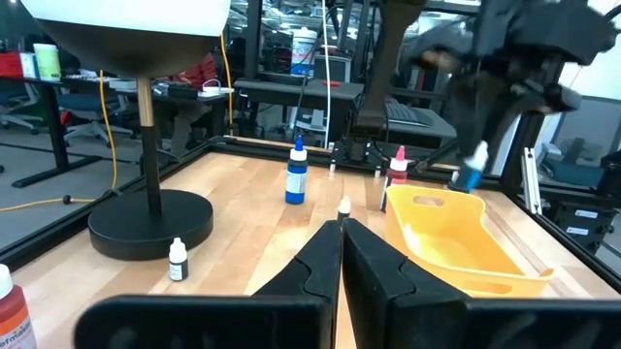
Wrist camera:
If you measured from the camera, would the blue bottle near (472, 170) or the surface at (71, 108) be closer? the blue bottle near (472, 170)
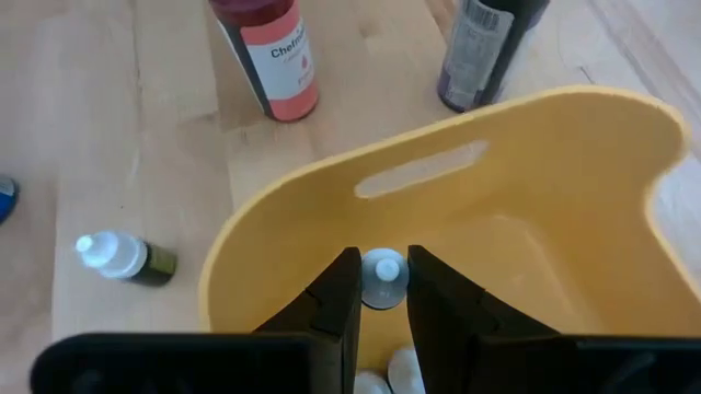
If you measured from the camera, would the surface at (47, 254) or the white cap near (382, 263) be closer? the white cap near (382, 263)
